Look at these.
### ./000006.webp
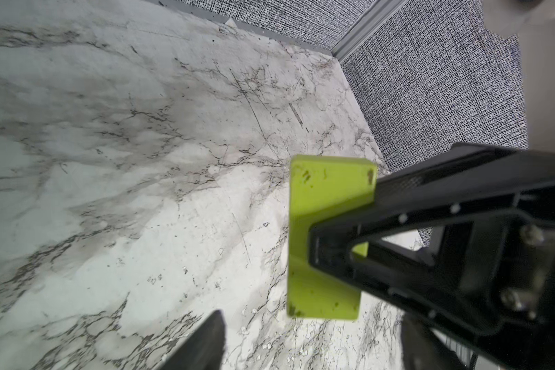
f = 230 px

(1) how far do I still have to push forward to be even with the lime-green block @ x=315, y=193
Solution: approx. 1 centimetre
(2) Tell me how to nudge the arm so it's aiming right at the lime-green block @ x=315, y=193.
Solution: 0 centimetres right, 5 centimetres up
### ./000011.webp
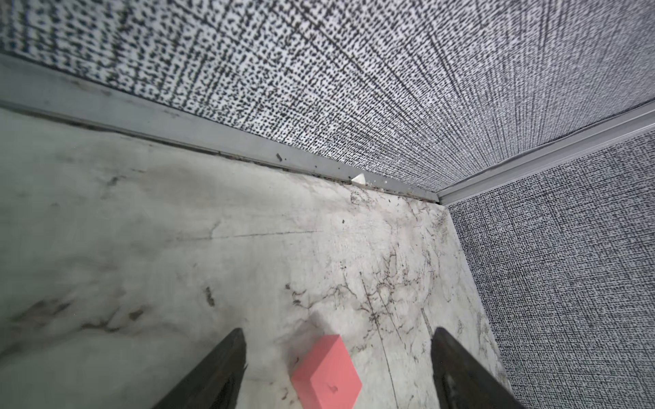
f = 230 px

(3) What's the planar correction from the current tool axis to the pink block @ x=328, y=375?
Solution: 0 centimetres left, 3 centimetres down
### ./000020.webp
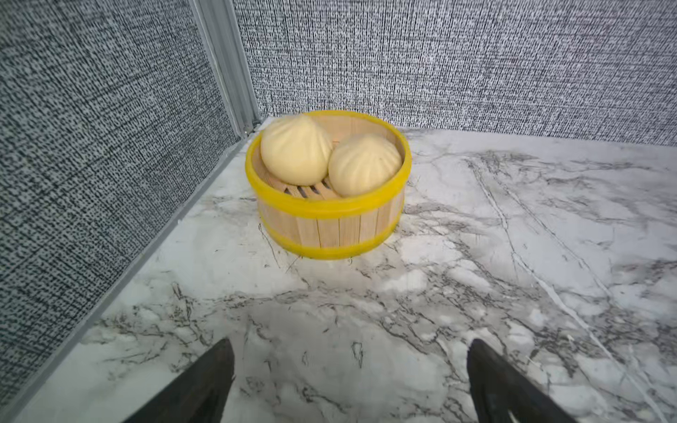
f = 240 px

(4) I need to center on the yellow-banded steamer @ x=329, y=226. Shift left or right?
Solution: left
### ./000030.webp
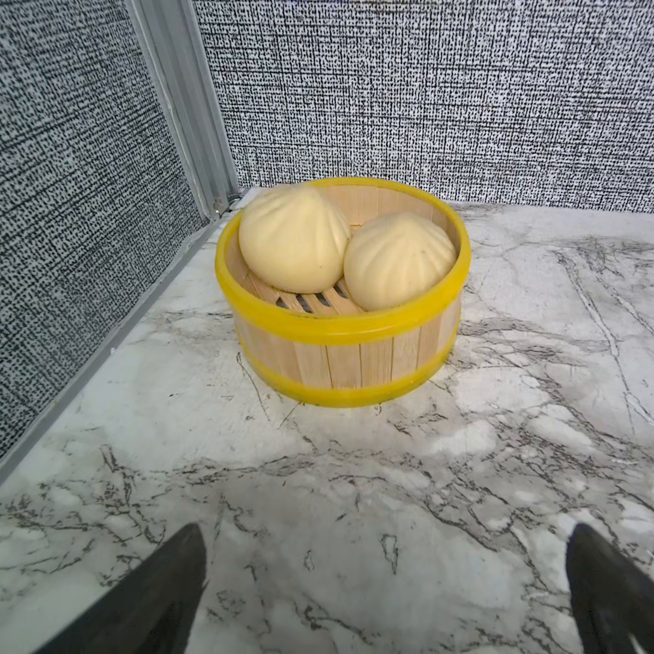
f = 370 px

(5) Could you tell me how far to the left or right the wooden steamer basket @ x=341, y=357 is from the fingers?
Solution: 2 centimetres left
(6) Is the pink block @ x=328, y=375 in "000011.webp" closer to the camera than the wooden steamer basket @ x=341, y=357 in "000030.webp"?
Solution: yes
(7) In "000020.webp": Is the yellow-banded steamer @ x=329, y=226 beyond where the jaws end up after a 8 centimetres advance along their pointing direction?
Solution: yes
